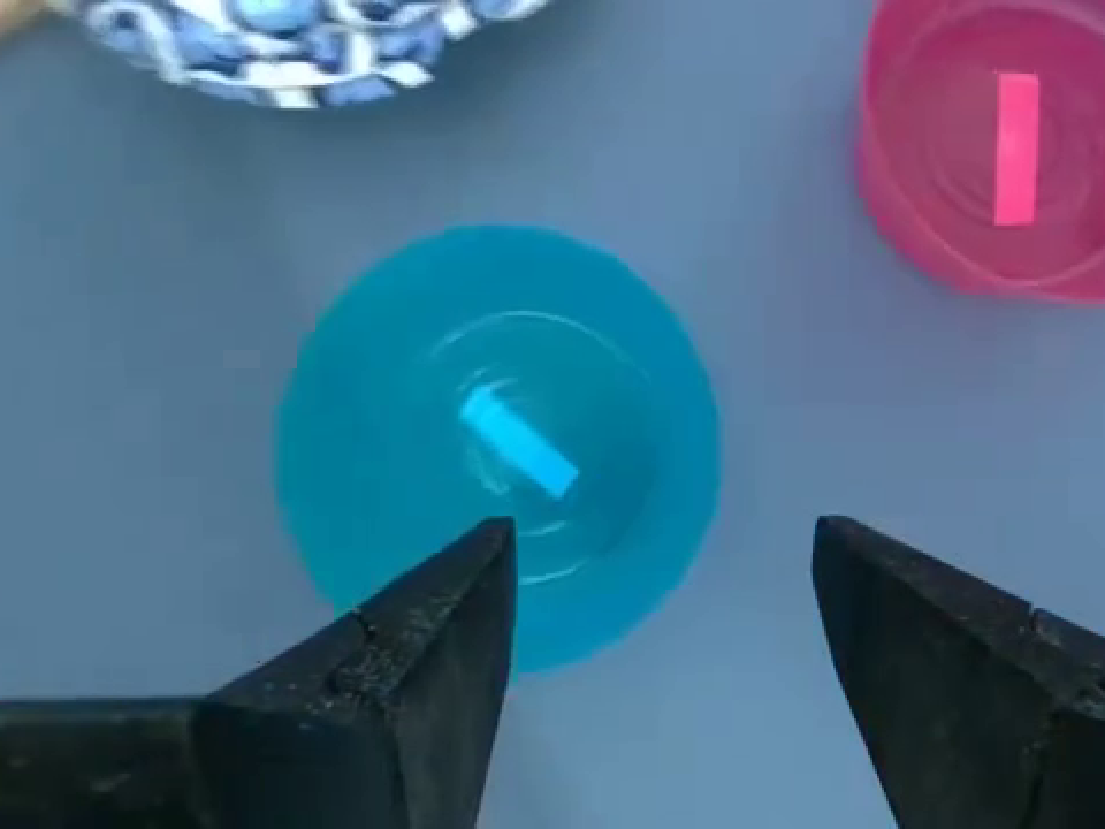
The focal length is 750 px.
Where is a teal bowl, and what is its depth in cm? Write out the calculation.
Position in the image: (498, 440)
Edges: (298, 368), (711, 513)
Size in pixels = sqrt((711 - 298)**2 + (513 - 368)**2) = 438 px
Physical size ~ 13.9 cm
Depth = focal length * physical size / size in pixels = 750 * 13.9 / 438 = 23.8 cm
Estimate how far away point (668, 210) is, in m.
0.26
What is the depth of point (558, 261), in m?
0.25
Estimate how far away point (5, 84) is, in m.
0.28
